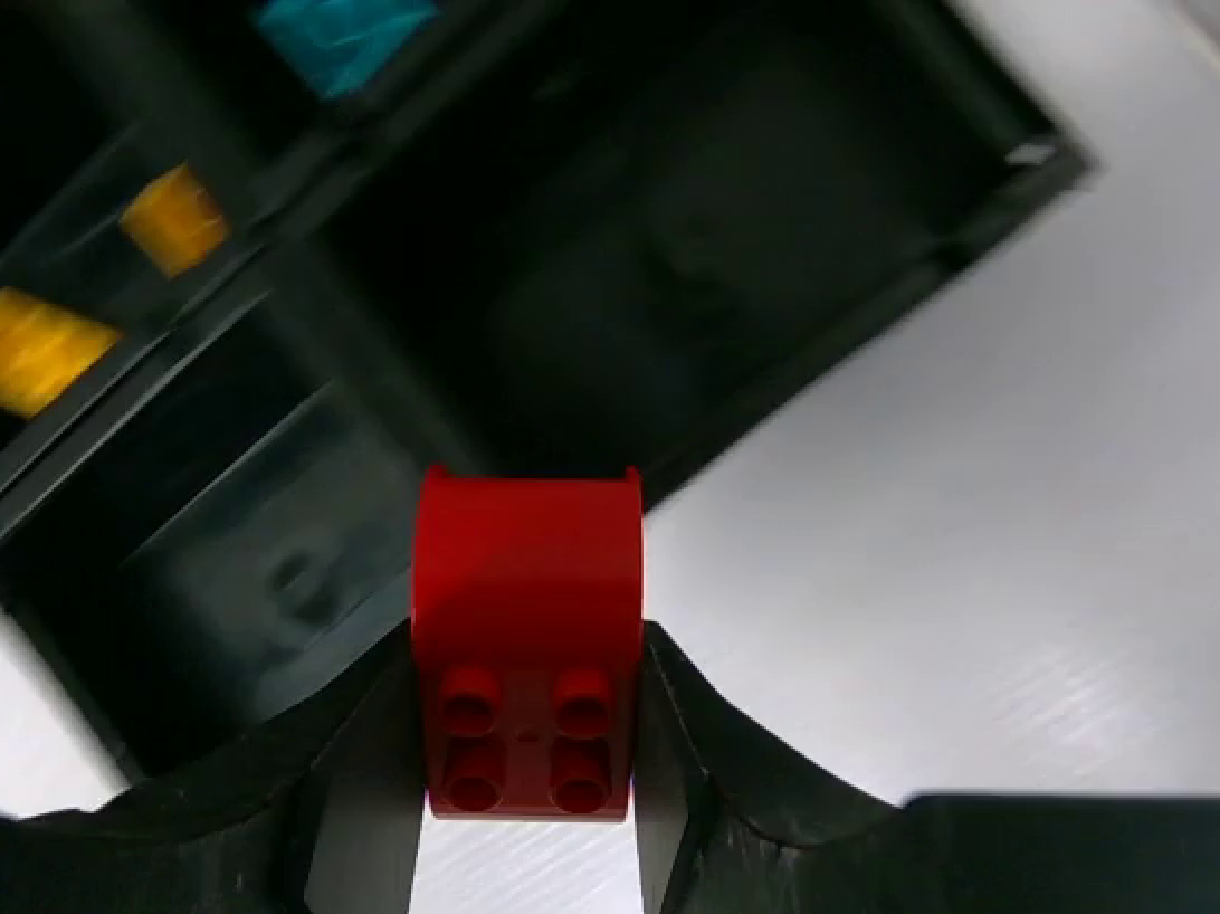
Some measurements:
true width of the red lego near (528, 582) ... 3.2cm
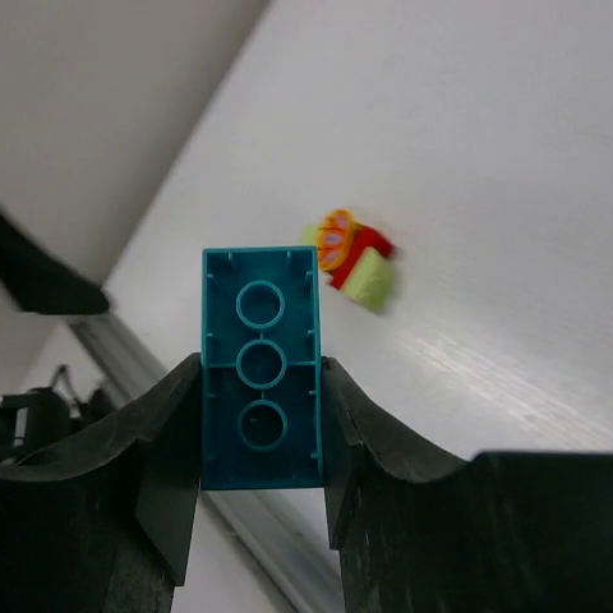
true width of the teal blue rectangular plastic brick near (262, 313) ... 3.1cm
